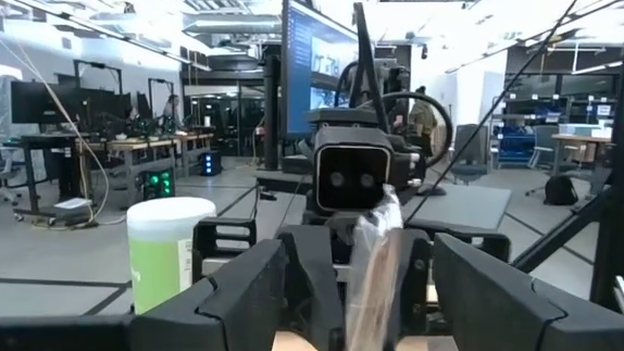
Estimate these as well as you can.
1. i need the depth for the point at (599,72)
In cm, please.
The camera is 507.5cm from the point at (599,72).
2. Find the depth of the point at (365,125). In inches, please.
Estimated at 11.0in.
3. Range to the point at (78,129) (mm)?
4103mm from the camera.
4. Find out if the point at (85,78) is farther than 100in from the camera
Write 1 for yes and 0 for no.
1
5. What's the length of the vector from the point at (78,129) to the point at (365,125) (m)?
About 4.709m apart.
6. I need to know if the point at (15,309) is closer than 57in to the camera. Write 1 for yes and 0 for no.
0
